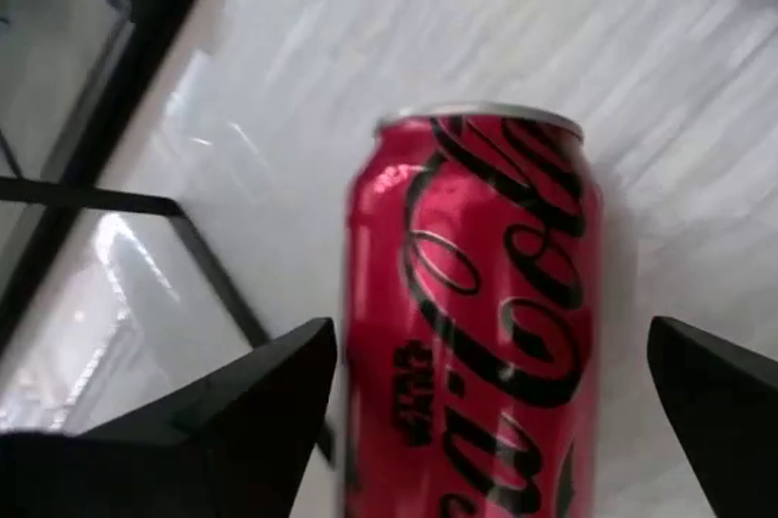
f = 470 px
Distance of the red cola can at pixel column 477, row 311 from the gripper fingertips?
20 mm.
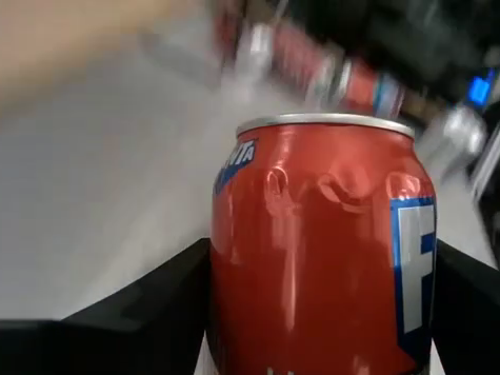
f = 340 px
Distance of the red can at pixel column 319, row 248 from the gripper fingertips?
37 mm.
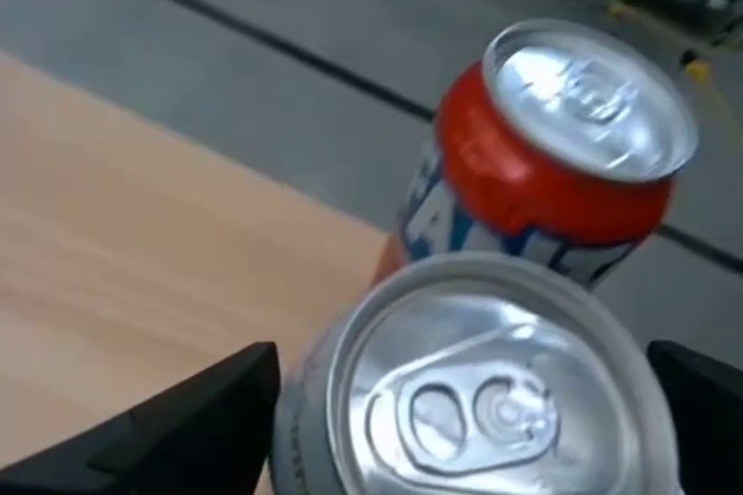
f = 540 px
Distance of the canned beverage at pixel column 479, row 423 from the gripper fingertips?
31 mm.
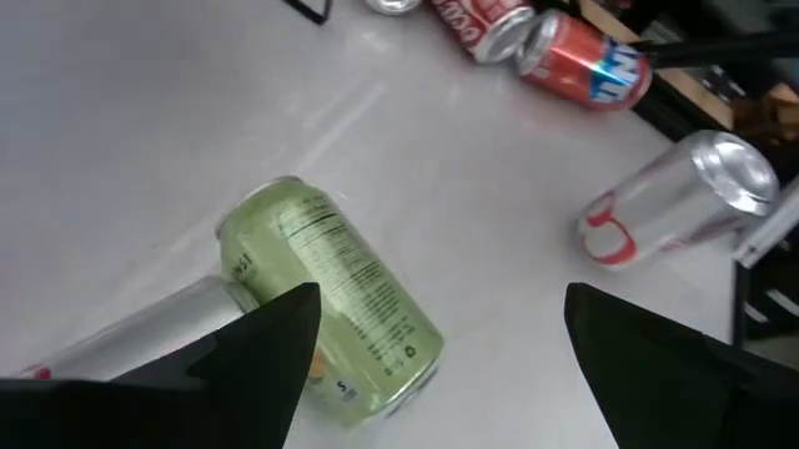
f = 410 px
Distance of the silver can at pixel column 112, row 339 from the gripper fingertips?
124 mm.
